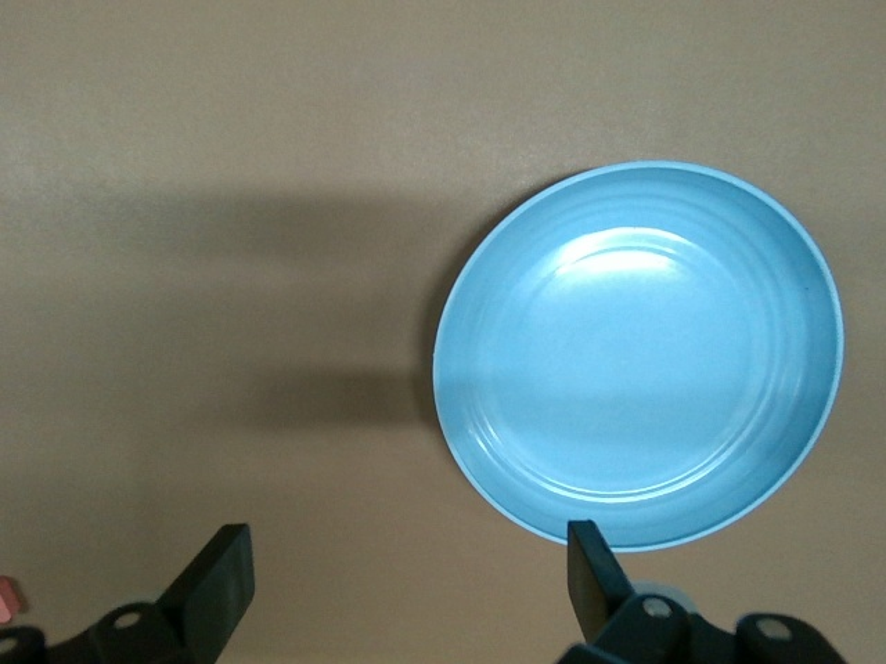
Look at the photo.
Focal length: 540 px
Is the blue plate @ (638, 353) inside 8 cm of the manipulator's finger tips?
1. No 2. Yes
1

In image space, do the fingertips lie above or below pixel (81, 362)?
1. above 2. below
2

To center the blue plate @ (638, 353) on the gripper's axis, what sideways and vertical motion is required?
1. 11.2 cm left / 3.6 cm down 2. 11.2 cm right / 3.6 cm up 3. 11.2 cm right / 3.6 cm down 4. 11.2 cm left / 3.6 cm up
2

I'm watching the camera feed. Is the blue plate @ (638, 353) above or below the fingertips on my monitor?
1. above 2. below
1

